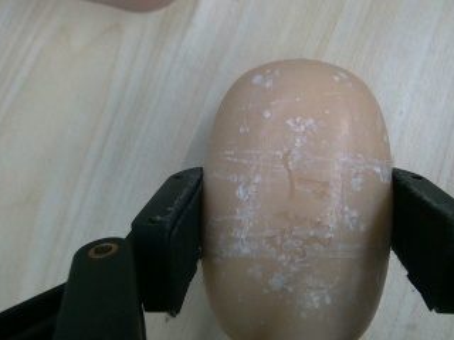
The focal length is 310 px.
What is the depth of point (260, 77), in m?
0.086
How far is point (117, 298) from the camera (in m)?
0.053
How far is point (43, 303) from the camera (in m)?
0.061
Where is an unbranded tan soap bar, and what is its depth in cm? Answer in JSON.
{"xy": [297, 208], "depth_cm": 7.5}
